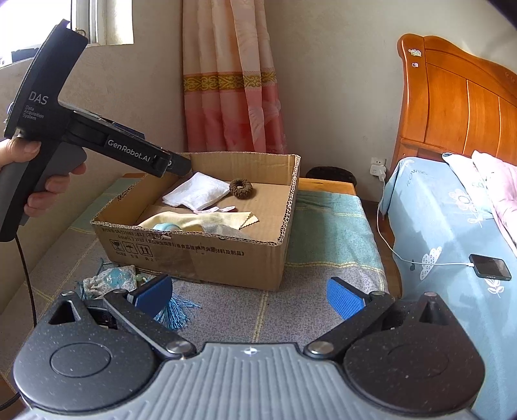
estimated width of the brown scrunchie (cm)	4
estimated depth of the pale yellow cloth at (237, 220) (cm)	34
